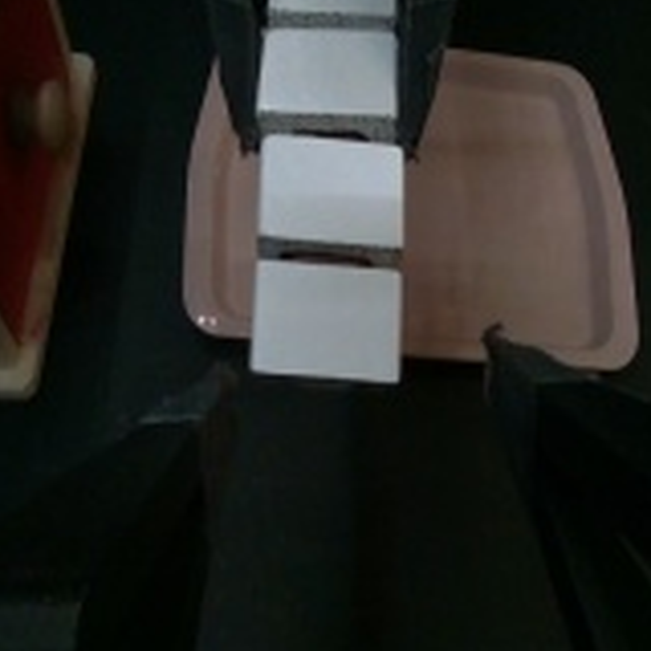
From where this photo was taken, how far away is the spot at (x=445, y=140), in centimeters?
Its depth is about 32.5 cm.
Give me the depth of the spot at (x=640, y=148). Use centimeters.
About 33.4 cm from the camera.
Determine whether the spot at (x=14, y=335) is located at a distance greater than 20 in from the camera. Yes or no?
No
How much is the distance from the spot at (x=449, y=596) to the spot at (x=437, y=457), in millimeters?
42 mm
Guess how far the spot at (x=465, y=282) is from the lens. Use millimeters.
Its depth is about 296 mm.
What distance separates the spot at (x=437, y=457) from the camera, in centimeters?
Maybe 26.7 cm.
